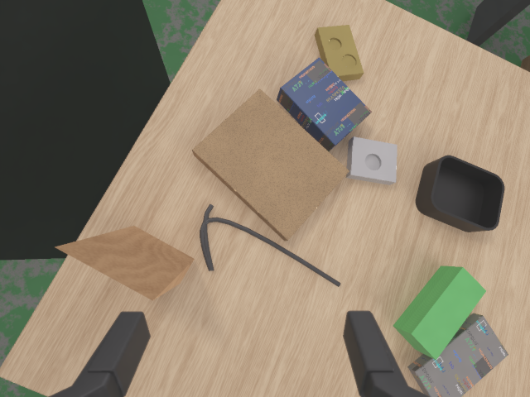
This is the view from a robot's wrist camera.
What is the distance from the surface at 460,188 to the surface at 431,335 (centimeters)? About 23.1 cm
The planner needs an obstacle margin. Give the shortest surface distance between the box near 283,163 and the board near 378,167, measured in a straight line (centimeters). About 0.5 cm
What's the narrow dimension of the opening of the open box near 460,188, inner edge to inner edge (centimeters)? About 8.3 cm
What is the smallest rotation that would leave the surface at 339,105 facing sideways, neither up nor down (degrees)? About 90 degrees
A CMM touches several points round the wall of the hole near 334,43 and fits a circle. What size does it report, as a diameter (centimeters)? About 2.3 cm
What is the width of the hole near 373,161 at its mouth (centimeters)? About 2.6 cm
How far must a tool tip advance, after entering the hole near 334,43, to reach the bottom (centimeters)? About 0.4 cm
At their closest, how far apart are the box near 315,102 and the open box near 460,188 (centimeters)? About 12.2 cm
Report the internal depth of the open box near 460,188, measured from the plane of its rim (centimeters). About 3.0 cm
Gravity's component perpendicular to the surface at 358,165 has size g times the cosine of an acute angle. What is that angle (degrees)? About 0 degrees
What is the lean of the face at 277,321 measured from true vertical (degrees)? About 90 degrees
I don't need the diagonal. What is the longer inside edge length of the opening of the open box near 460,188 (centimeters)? About 10.2 cm
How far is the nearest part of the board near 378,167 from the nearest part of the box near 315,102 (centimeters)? About 0.8 cm
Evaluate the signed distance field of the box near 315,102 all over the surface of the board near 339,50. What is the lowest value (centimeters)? About 0.5 cm
